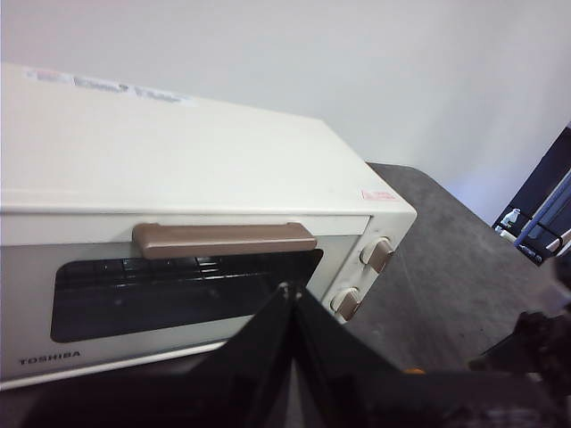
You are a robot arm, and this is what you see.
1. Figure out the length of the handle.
13.2 cm
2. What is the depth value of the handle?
24.9 cm
